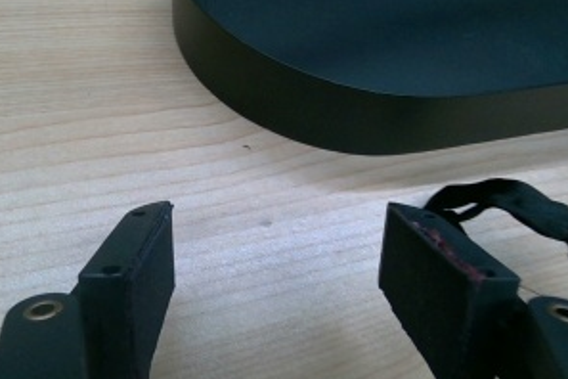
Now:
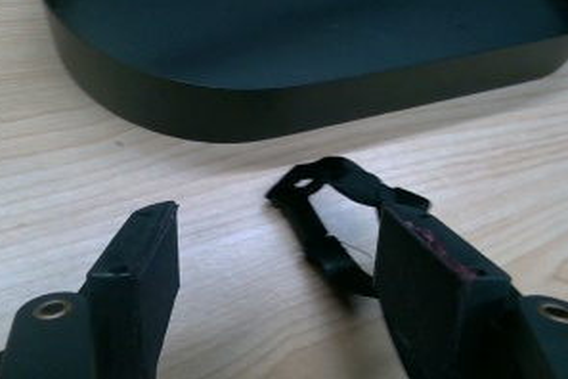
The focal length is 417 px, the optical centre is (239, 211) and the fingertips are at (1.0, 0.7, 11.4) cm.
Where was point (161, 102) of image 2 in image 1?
[290, 101]
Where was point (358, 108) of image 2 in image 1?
[503, 126]
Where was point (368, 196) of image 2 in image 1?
[559, 229]
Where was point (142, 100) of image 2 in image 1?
[270, 98]
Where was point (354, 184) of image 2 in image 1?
[540, 214]
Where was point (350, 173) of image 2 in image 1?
[531, 200]
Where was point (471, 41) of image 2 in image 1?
out of view
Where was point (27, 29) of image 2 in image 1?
[148, 20]
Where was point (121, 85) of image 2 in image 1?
[247, 78]
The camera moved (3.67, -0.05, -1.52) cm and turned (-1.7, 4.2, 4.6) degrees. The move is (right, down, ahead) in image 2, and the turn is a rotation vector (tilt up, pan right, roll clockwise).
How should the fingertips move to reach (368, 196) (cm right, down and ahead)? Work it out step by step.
Same point in image 1: (559, 229)
Lens distortion: small
Without the rotation = (559, 229) rotated by (1.7, -4.2, -4.6) degrees = (513, 193)
Shift in x = 513 - 368 = 145 px
Pixels from centre = 513 - 239 = 274 px
Depth = (focal length × move right - pixels from centre × move ahead) / shift = (417 × 3.67 - 274 × (-1.52)) / 145 = (1530.39 - (-416.48)) / 145 = 1946.87 / 145 = 13.4 cm
Right of the camera = (x - centre x) × depth / focal length = (368 - 239) × 13.4 / 417 = 4.1 cm
Down from the camera = (y - centre y) × depth / focal length = (196 - 211) × 13.4 / 417 = -0.5 cm
Offset = (right, down, depth) - fingertips = (4.1, -0.5, 13.4) - (1.0, 0.7, 11.4) = (3.1, -1.2, 2.0) cm
Between the fingers? no
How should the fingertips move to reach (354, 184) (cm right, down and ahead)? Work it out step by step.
Same point in image 1: (540, 214)
Lens distortion: small
Without the rotation = (540, 214) rotated by (1.7, -4.2, -4.6) degrees = (495, 180)
Shift in x = 495 - 354 = 141 px
Pixels from centre = 495 - 239 = 256 px
Depth = (focal length × move right - pixels from centre × move ahead) / shift = (417 × 3.67 - 256 × (-1.52)) / 141 = (1530.39 - (-389.12)) / 141 = 1919.51 / 141 = 13.6 cm
Right of the camera = (x - centre x) × depth / focal length = (354 - 239) × 13.6 / 417 = 3.8 cm
Down from the camera = (y - centre y) × depth / focal length = (184 - 211) × 13.6 / 417 = -0.9 cm
Offset = (right, down, depth) - fingertips = (3.8, -0.9, 13.6) - (1.0, 0.7, 11.4) = (2.8, -1.6, 2.2) cm
Between the fingers? no
